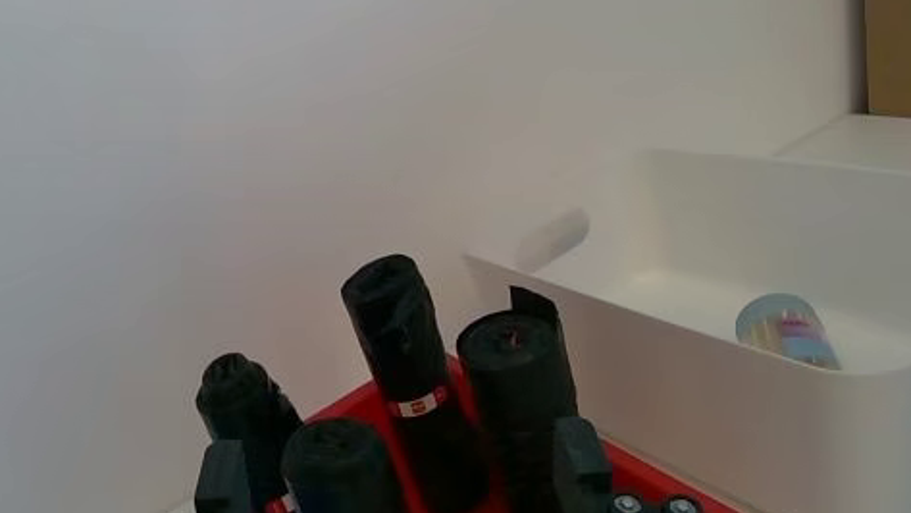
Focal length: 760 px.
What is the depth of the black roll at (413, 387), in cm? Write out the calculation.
Real span ≈ 3.9 cm
Edge pixels: (385, 399), (450, 374)
Span in the image = √((450 - 385)² + (399 - 374)²) = 70 px
Depth = focal length · real span / span in the image = 760 · 3.9 / 70 = 42.3 cm
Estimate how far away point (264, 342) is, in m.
0.553
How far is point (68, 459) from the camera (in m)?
0.499
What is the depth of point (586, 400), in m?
0.476
